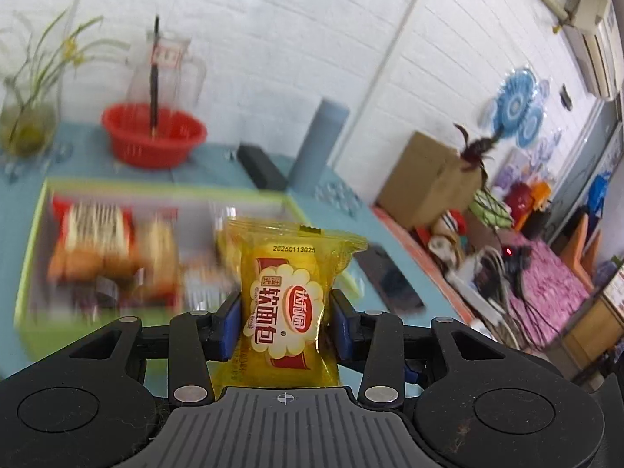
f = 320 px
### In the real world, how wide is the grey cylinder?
Approximately 5.5 cm.

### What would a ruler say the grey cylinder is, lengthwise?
Approximately 18.9 cm.

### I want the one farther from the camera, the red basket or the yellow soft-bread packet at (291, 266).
The red basket.

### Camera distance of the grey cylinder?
Approximately 56.7 cm.

